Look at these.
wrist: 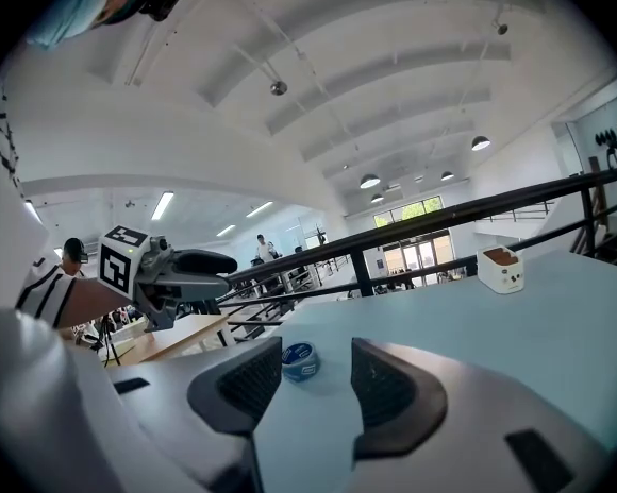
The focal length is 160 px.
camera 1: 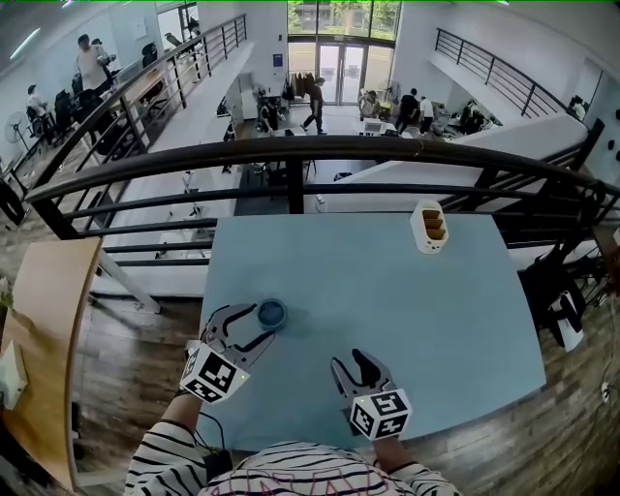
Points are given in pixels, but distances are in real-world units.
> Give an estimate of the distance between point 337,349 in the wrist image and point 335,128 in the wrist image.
approx. 15.2 ft
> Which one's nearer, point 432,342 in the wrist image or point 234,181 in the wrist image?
point 432,342 in the wrist image
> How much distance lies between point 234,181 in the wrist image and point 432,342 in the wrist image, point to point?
approx. 8.9 ft
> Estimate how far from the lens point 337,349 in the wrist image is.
approx. 1.2 ft
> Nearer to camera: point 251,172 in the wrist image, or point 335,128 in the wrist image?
point 251,172 in the wrist image
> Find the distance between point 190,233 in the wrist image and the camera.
approx. 15.6 ft
